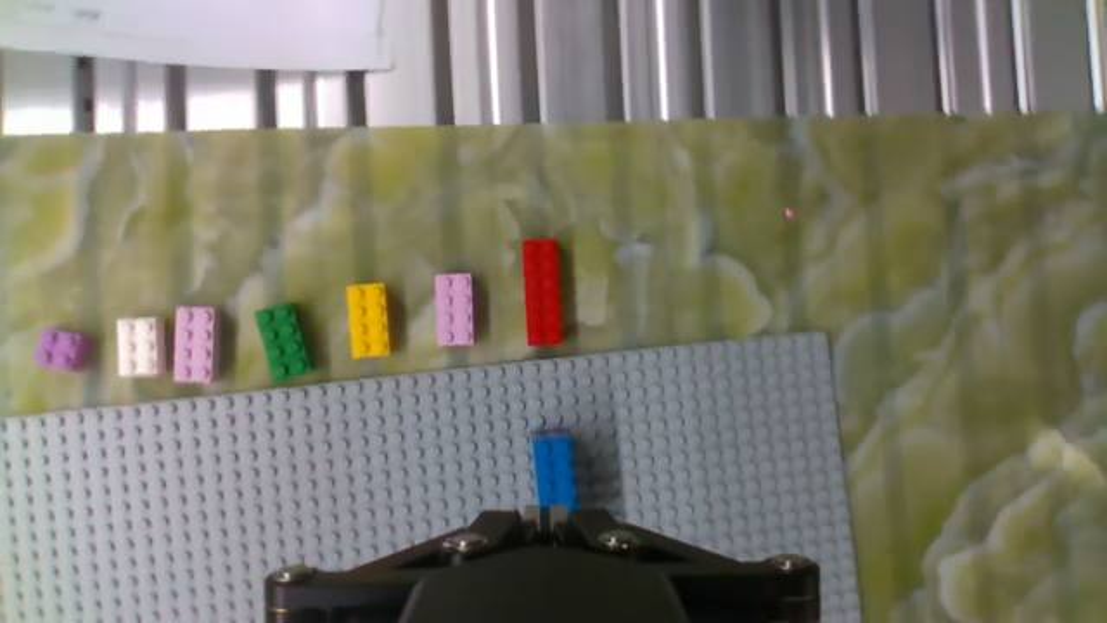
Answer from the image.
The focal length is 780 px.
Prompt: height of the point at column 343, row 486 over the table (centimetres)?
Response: 0.0

